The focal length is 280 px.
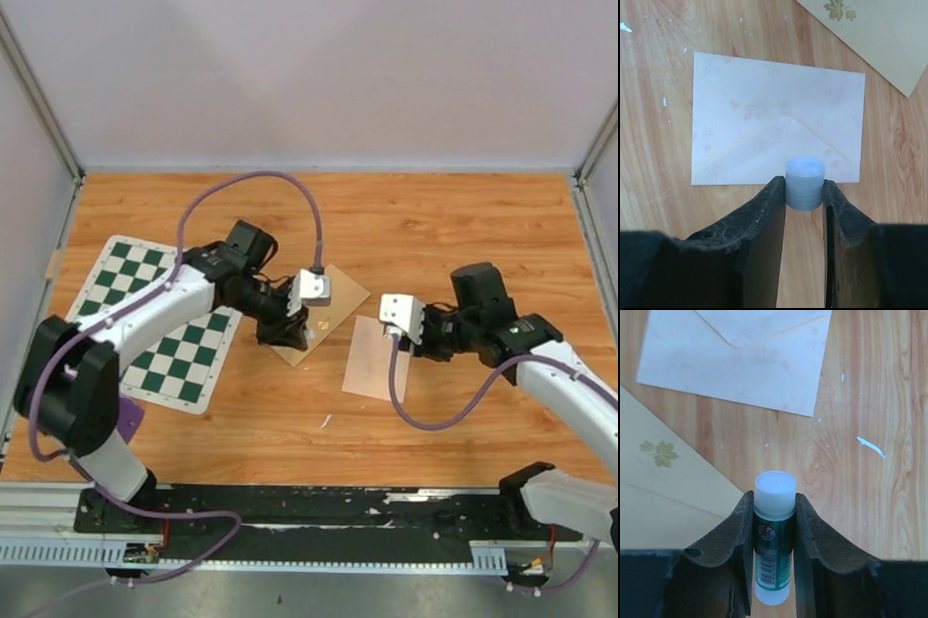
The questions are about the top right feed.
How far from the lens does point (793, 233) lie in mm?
273

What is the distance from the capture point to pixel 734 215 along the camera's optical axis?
0.323 feet

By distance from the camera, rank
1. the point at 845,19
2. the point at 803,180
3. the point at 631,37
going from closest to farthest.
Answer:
1. the point at 803,180
2. the point at 631,37
3. the point at 845,19

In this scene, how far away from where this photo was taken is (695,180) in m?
0.250

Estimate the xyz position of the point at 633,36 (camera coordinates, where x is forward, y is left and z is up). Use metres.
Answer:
(0.233, 0.109, 0.093)

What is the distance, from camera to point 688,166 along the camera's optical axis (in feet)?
0.818

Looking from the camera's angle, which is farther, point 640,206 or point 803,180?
point 640,206

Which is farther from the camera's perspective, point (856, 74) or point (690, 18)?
point (856, 74)

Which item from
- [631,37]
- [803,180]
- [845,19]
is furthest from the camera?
[845,19]

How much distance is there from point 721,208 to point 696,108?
0.090 metres

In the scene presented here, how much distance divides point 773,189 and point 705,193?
0.139 metres

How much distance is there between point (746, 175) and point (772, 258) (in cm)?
15.4

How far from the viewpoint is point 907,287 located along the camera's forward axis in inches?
1.10

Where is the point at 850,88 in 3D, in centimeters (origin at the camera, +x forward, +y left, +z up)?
(26.8, -7.7, 6.6)

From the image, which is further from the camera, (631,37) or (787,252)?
(787,252)

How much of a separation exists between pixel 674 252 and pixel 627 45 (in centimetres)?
23.6

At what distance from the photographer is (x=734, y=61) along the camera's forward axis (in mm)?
247

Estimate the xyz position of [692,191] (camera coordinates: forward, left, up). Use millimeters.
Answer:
(252, 70, -33)

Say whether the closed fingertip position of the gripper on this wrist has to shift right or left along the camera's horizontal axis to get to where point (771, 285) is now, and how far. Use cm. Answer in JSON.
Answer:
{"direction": "left", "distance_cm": 1.7}

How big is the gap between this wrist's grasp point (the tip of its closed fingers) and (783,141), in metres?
0.116

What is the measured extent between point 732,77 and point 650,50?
6.5 centimetres

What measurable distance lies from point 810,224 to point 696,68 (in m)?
0.178

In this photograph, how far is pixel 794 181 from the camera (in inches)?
5.14

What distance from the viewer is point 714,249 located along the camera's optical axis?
0.049 metres

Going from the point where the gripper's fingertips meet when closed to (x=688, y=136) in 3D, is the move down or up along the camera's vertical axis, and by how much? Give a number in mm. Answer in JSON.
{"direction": "up", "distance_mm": 32}

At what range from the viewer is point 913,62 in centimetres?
27.9

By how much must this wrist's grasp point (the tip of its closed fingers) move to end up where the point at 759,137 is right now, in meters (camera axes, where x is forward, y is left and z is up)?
(0.108, 0.029, 0.032)
